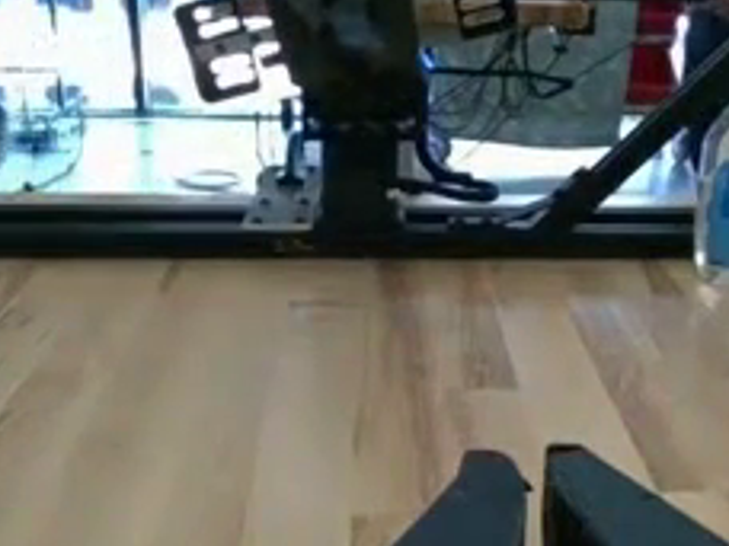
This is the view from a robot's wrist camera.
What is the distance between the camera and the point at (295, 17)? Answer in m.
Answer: 0.57 meters from the camera.
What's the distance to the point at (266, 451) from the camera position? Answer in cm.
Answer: Estimated at 50 centimeters.
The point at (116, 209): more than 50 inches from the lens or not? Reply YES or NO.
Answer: NO.
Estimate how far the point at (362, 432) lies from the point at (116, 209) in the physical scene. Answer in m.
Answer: 0.40 meters
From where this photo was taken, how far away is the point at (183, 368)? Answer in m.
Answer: It's about 0.59 meters away.
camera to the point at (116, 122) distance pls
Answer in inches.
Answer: The point at (116, 122) sits about 168 inches away.
